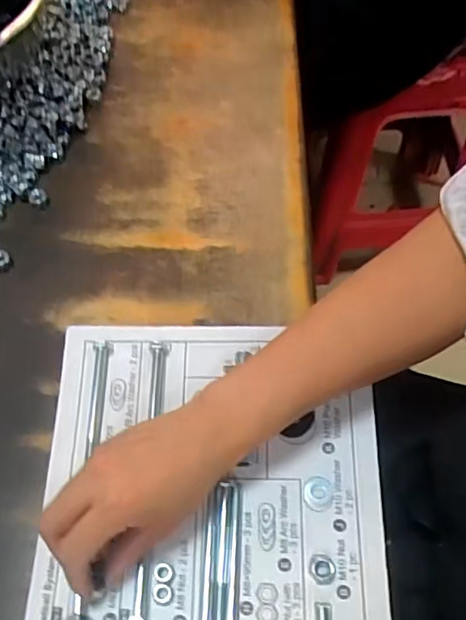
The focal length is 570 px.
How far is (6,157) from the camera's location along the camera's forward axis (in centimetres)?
57.6

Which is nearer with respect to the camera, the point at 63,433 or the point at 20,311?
the point at 63,433

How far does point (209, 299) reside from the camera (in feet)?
1.627

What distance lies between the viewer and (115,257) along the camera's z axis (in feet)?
1.712

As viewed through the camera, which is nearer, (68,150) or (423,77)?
(68,150)

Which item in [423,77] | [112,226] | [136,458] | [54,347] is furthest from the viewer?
[423,77]

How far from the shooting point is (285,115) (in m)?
0.634

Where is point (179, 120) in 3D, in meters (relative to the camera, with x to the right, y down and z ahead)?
(-0.055, -0.181, 0.624)

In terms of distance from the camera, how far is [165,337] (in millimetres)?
456

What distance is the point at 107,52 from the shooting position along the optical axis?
0.676 meters

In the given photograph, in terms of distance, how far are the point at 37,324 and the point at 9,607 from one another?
233 mm

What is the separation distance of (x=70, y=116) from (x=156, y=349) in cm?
29.0

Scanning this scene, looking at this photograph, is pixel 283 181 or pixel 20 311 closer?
pixel 20 311

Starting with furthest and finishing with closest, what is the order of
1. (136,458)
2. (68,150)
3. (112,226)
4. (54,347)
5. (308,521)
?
(68,150) > (112,226) > (54,347) > (308,521) > (136,458)

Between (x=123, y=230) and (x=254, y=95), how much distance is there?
211 mm

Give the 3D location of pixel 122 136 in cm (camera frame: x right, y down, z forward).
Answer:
(-11.2, -16.5, 61.3)

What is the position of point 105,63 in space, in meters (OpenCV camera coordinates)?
(-0.137, -0.250, 0.665)

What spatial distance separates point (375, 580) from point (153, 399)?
210 mm

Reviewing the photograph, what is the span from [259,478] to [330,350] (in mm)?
106

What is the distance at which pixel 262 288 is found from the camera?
50.4cm

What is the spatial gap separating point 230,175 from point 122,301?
0.559 ft

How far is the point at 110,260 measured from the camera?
52.0cm

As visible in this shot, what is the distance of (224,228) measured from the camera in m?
0.542
